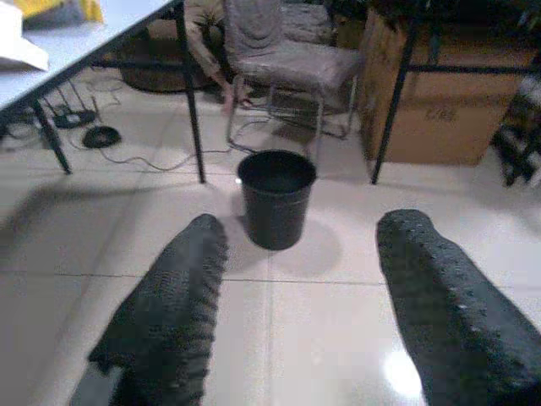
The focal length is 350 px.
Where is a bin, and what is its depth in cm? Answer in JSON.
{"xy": [275, 199], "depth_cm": 96.8}
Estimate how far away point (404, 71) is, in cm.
113.9
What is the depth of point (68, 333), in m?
0.914
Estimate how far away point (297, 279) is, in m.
1.052
